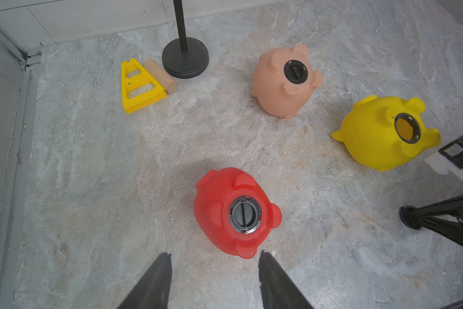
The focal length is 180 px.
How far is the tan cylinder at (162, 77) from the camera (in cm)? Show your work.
Actual size ≈ 10.0 cm
Edges: (146, 59), (175, 91)
Size in pixels = √((175 - 146)² + (91 - 59)²) = 43 px
Distance from the camera = focal length × actual size / size in pixels = 180 × 10.0 / 43 = 41.9 cm
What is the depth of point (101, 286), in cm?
27.8
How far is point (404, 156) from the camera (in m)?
0.28
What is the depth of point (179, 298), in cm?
27.3
